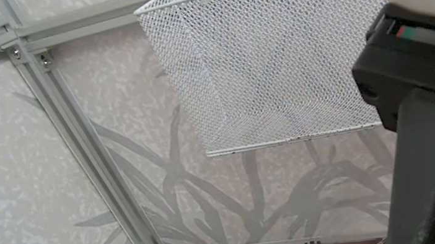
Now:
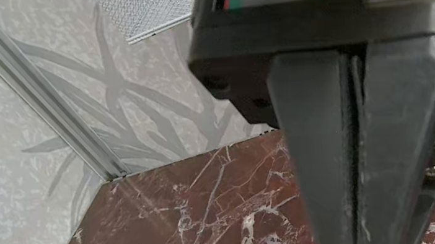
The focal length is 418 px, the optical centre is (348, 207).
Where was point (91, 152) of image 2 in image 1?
[136, 228]
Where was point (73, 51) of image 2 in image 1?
[144, 140]
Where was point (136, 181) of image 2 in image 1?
out of view
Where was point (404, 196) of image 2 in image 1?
moved
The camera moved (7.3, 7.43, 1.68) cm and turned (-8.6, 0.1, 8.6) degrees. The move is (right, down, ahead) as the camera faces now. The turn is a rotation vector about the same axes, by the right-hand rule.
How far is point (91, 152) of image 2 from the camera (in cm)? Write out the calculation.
Same point in image 1: (136, 228)
Lens distortion: small
Without the rotation = (136, 228) rotated by (8.6, -0.1, -8.6) degrees = (136, 197)
Parallax in x = 136 - 91 = 45 px
Pixels from centre = 136 - 348 = -212 px
Depth = (focal length * move right - pixels from centre * move ahead) / parallax = (418 * 7.3 - (-212) * 1.68) / 45 = (3051.4 - (-356.16)) / 45 = 3407.56 / 45 = 75.7 cm
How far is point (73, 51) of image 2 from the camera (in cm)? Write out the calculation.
Same point in image 1: (144, 140)
Lens distortion: small, but non-square pixels can throw off triangulation
Depth by eye ~ 64.8 cm
